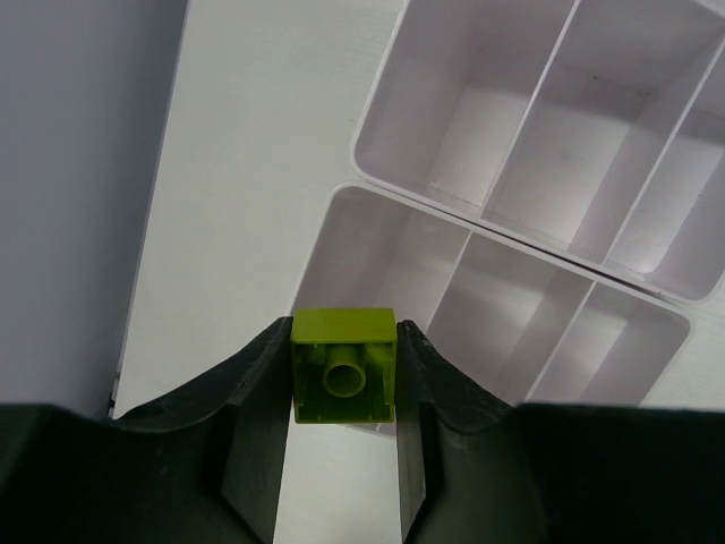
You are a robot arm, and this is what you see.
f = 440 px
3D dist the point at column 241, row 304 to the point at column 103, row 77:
195 millimetres
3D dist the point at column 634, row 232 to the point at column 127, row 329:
387 millimetres
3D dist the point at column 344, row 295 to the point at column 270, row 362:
121 millimetres
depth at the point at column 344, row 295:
227 millimetres
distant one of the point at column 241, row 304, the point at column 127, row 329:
the point at column 127, row 329
